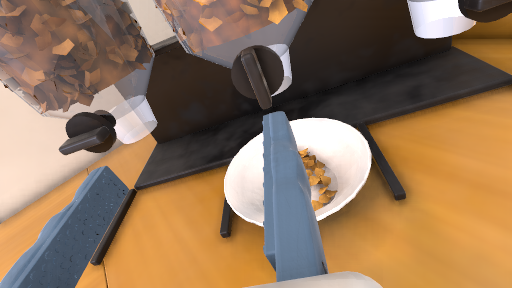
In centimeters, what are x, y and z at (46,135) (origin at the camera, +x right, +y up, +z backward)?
(-40.7, 1.7, -50.3)

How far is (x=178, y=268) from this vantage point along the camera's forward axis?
0.270 metres

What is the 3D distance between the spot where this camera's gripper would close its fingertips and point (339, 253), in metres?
0.146

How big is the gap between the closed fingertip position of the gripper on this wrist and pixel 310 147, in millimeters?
185

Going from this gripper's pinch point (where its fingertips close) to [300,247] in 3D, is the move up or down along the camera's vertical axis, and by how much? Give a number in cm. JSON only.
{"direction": "down", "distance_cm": 3.3}

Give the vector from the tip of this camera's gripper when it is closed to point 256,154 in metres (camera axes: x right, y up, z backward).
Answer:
(-0.006, -0.019, -0.179)

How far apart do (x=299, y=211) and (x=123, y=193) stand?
125mm

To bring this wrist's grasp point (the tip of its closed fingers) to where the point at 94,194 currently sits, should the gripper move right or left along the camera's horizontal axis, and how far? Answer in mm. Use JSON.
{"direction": "left", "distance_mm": 93}

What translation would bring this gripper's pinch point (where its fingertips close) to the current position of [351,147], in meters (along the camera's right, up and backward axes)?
(0.090, -0.010, -0.125)

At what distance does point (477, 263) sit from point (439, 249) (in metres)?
0.022

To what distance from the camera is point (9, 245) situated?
428 mm

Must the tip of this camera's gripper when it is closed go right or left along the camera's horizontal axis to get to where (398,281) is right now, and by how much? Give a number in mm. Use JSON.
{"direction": "right", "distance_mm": 98}

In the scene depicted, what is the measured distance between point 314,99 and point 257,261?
0.261m

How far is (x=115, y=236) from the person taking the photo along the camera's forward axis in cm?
34.7

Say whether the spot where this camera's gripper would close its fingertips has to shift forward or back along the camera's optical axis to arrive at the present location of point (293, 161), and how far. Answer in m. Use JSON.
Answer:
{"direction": "back", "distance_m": 0.042}

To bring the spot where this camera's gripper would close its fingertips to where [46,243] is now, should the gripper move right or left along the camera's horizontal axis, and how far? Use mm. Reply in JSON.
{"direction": "left", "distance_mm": 97}

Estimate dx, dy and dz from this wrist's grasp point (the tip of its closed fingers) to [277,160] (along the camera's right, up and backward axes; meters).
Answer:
(0.001, -0.012, 0.039)

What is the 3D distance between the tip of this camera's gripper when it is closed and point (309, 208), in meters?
0.063

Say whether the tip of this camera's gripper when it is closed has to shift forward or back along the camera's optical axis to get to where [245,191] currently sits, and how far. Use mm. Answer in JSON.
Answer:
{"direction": "forward", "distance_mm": 142}

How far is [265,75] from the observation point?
0.703 ft
